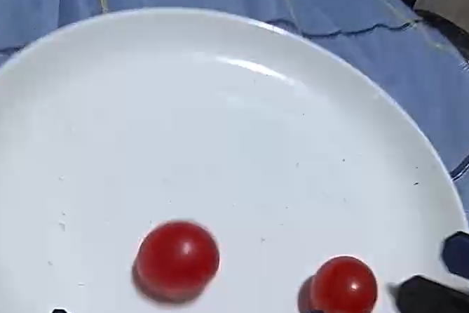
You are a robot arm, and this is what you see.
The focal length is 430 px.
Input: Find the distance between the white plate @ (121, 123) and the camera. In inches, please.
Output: Somewhere near 8.8 inches.
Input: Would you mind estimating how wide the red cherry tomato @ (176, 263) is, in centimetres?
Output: Close to 3.1 centimetres.
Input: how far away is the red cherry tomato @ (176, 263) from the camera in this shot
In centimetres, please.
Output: I'd say 16.1 centimetres.
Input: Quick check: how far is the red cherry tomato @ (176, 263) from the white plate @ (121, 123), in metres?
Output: Around 0.096 metres, point to point.
